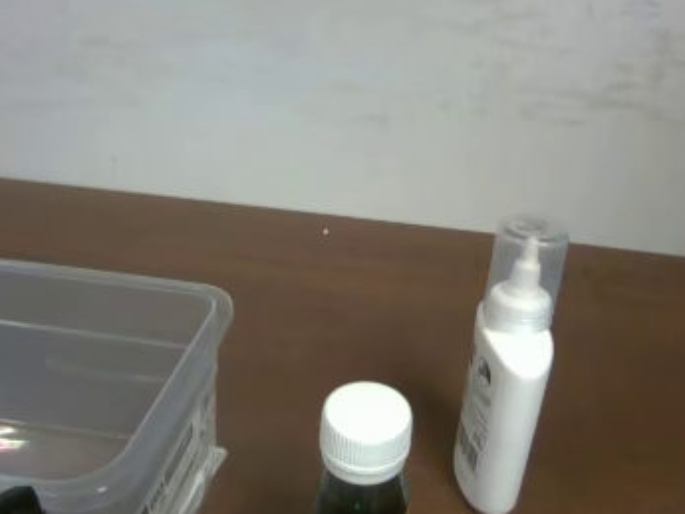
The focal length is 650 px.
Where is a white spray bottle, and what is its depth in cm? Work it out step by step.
Pixel: (507, 372)
Endpoints: (472, 360), (550, 373)
Span in the image = sqrt((550 - 472)^2 + (373 - 360)^2) = 79 px
Real span: about 3.6 cm
Distance = focal length * real span / span in the image = 650 * 3.6 / 79 = 29.6 cm
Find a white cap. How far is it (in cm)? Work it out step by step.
Pixel: (366, 431)
Endpoints: (366, 382), (366, 485)
Span in the image = 485 - 382 = 103 px
Real span: about 3.4 cm
Distance = focal length * real span / span in the image = 650 * 3.4 / 103 = 21.5 cm
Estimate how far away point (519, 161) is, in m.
0.591
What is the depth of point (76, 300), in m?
0.323
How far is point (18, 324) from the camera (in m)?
0.335
